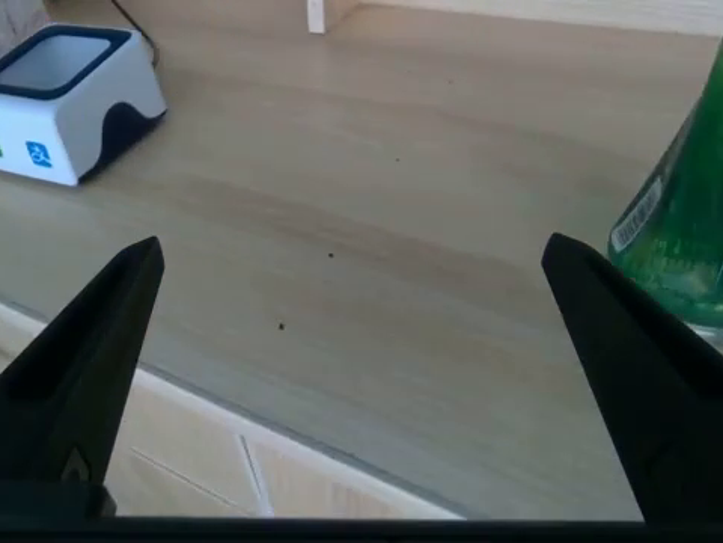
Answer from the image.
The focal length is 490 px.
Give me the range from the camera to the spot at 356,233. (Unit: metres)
0.29 metres
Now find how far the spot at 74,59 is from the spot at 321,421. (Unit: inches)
12 inches
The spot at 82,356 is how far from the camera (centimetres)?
8 centimetres
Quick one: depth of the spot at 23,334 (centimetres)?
26 centimetres
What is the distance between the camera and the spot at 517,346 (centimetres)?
24 centimetres
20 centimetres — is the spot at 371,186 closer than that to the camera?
no
